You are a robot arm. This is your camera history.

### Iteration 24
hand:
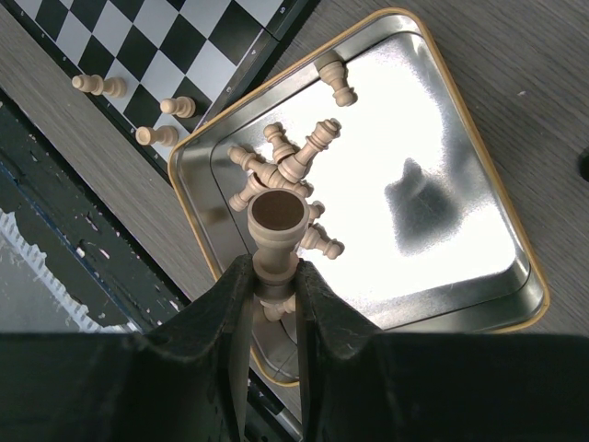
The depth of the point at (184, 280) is 0.360 metres.
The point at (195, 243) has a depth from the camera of 0.347 metres.
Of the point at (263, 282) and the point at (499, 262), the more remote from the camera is the point at (499, 262).
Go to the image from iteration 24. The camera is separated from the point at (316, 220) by 0.296 metres.

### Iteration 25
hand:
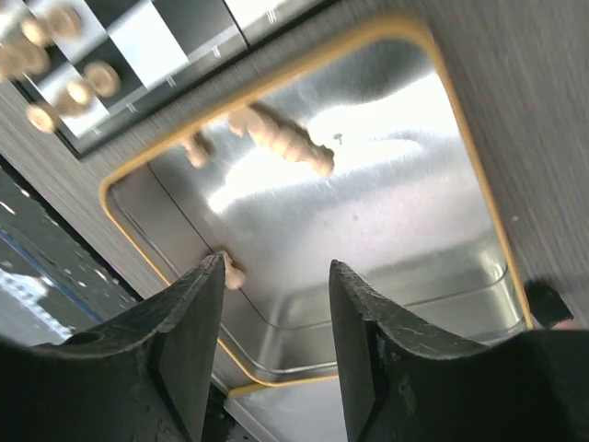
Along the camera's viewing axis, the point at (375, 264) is 0.271 metres out.
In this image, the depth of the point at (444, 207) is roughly 0.238 metres.
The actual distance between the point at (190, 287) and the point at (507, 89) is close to 0.181 metres.
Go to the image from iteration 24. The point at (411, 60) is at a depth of 0.252 metres.

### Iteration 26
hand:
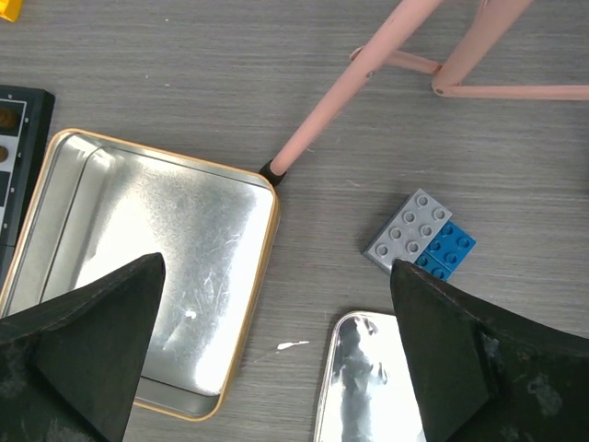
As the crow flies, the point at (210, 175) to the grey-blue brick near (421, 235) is 0.183 metres.
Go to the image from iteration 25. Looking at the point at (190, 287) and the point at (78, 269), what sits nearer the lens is the point at (190, 287).
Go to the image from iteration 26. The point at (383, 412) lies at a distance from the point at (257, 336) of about 0.119 metres.
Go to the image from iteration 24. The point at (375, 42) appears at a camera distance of 0.256 metres.
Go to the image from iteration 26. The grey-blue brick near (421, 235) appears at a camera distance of 0.299 metres.
